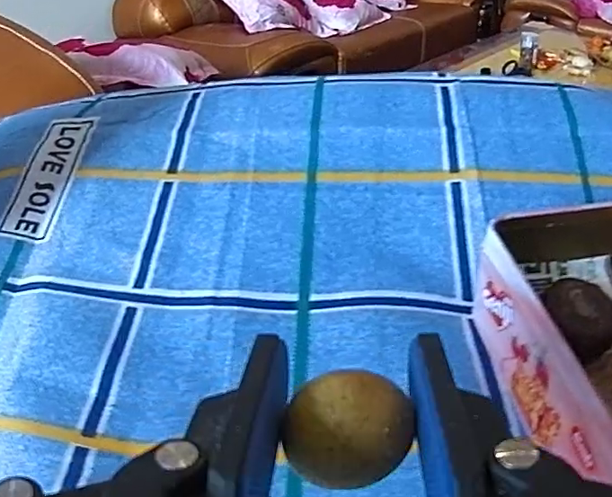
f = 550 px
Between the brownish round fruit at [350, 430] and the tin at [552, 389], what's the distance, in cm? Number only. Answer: 9.7
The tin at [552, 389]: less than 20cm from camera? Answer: Yep
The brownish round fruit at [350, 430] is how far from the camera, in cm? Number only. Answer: 10.0
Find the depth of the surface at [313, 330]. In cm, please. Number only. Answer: 23.7
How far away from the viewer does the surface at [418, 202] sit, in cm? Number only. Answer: 28.5
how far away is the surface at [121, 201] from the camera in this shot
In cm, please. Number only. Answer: 28.5
